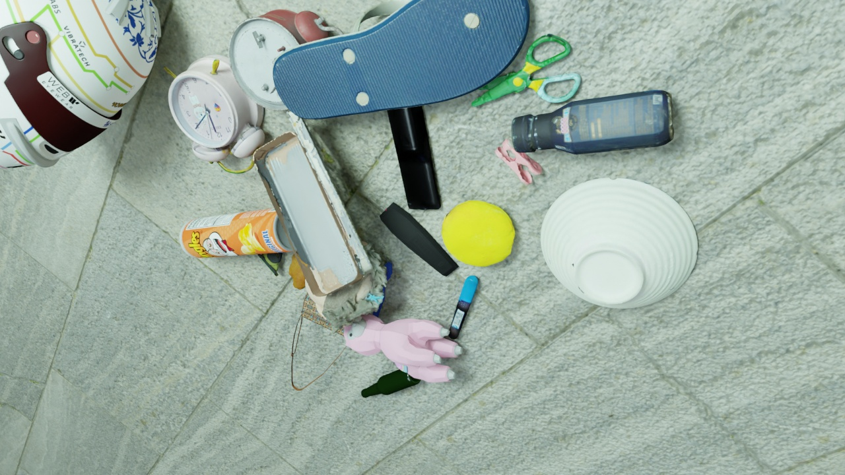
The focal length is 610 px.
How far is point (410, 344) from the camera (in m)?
0.84
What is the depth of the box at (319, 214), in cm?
75.6
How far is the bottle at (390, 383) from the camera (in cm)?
97.4
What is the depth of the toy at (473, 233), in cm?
75.8
